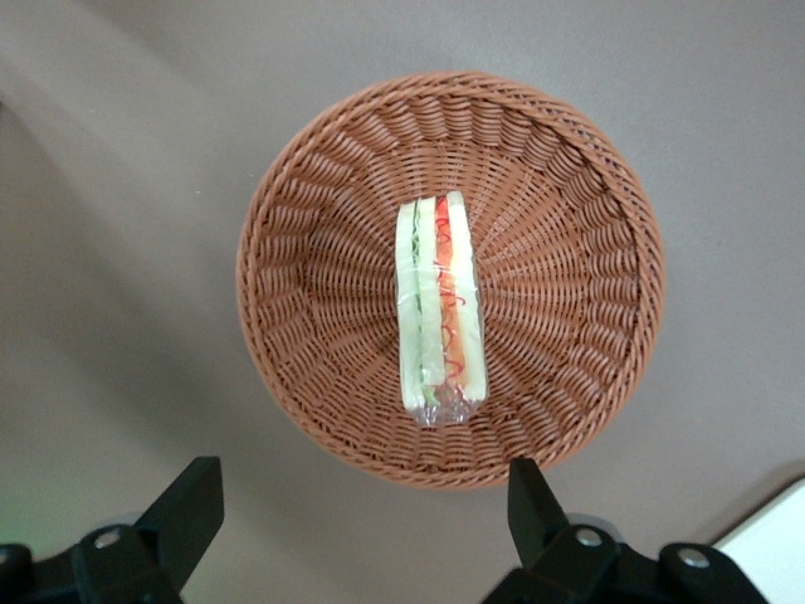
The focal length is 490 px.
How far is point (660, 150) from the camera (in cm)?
34.6
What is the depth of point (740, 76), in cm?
32.9
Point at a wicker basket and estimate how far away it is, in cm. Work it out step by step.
Position in the image: (554, 277)
Opposite edges: (238, 279), (662, 279)
Apparent size = 662 − 238 = 424 px
Real size ≈ 28.9 cm
Distance = focal length × real size / apparent size = 490 × 28.9 / 424 = 33.4 cm
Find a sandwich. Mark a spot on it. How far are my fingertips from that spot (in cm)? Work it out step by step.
Where the fingertips would meet: pixel (369, 464), depth ≈ 16.3 cm
Sandwich: pixel (439, 306), depth ≈ 29.6 cm
Forward = object depth − fingertip depth = 29.6 − 16.3 = 13.3 cm
Right of the fingertips ≈ 3.2 cm
Down from the fingertips ≈ -5.4 cm
Distance = √(forward² + right² + down²) = √(13.3² + 3.2² + (-5.4)²) = 14.7 cm
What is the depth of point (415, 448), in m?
0.38
